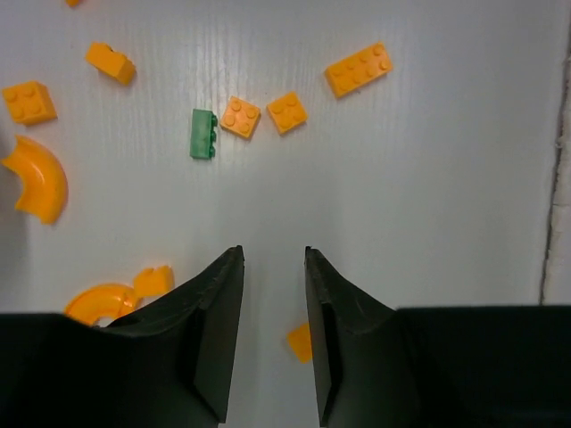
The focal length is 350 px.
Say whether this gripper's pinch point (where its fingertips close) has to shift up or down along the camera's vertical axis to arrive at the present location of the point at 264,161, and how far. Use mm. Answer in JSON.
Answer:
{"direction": "up", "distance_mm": 46}

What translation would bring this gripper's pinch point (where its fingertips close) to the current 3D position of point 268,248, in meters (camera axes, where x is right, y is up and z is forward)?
(-0.005, 0.000, 0.042)

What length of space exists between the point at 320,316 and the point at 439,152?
144 mm

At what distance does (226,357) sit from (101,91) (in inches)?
5.62

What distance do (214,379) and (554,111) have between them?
0.755ft

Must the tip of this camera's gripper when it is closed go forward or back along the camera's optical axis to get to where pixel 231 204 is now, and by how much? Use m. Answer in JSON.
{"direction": "forward", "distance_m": 0.037}

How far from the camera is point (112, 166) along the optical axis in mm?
177

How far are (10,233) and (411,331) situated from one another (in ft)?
0.681

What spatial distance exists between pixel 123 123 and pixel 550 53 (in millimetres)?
238

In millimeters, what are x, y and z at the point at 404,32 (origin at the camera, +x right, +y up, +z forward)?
(62, 98, 187)

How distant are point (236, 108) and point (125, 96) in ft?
0.185

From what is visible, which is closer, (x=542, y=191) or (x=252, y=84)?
(x=252, y=84)

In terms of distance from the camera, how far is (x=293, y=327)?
19.8cm

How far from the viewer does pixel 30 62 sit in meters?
0.168

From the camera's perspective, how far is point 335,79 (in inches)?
7.06

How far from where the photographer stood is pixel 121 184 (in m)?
0.178

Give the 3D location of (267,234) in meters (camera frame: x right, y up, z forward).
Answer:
(-0.012, -0.011, 0.190)

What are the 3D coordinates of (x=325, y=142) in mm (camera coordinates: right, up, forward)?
(20, 39, 188)

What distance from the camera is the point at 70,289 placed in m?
0.181

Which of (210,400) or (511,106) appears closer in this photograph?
(210,400)

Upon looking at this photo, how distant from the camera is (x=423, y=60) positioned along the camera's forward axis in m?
0.190

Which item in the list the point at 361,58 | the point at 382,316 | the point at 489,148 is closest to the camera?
the point at 382,316

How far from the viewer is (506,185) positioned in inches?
8.00

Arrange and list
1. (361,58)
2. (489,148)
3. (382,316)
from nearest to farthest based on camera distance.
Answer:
(382,316)
(361,58)
(489,148)

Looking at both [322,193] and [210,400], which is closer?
[210,400]

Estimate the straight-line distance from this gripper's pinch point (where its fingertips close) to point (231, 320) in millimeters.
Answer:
34

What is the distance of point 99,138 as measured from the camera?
175mm
